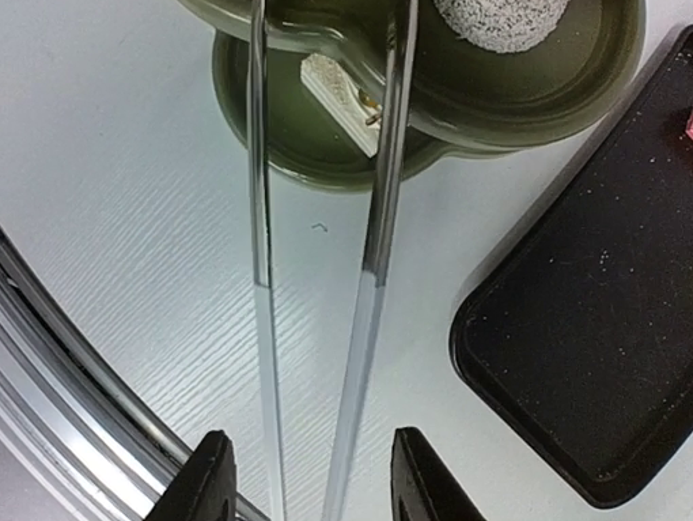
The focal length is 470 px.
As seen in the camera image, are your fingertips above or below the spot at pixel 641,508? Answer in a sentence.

The fingertips appear above the spot at pixel 641,508 in the camera image.

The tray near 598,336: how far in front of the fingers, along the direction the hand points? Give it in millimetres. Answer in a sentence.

The tray near 598,336 lies ahead of the gripper tips, along the gripper axis, by 156 millimeters.

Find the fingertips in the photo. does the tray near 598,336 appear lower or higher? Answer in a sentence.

In the photo, the tray near 598,336 appears higher than the fingertips.

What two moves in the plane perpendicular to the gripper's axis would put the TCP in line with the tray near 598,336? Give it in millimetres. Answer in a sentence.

To line the gripper up with the tray near 598,336 in its own frame, it should move 206 millimeters to the right and 119 millimeters down.

